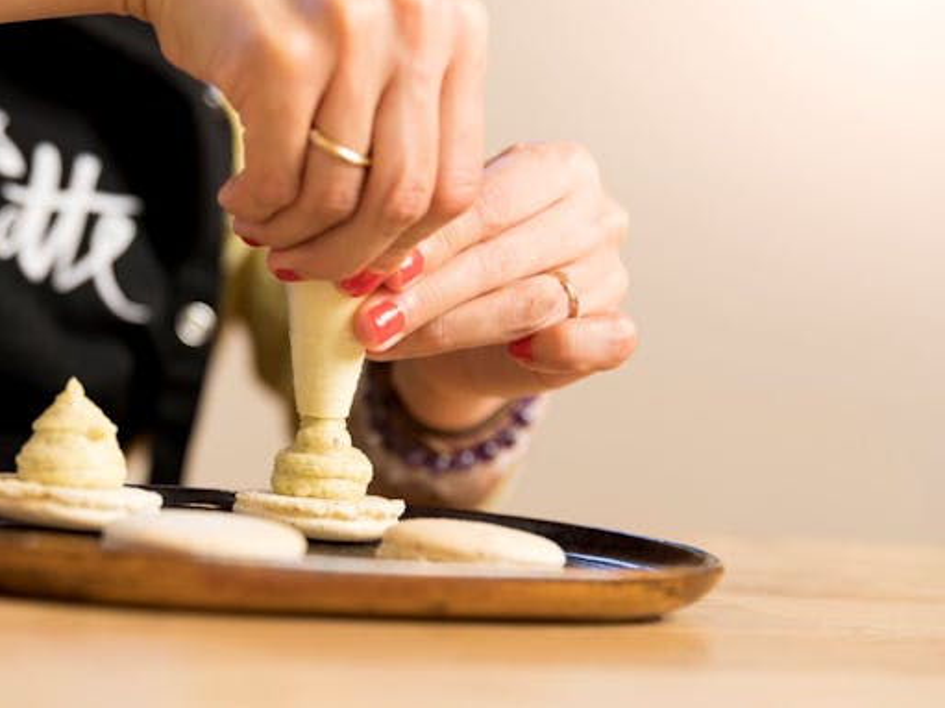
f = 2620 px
<question>If you measured from the camera, would the oval serving tray seen at (315, 583) or the piped cream swirl seen at (73, 444) be closer?</question>
<answer>The oval serving tray</answer>
<question>Measure the unfilled macaron shell seen at (208, 535) for me, longest side.</question>
<answer>Roughly 5.0 cm</answer>
<question>Width of the piped cream swirl seen at (73, 444) please.</question>
<answer>Roughly 2.8 cm</answer>
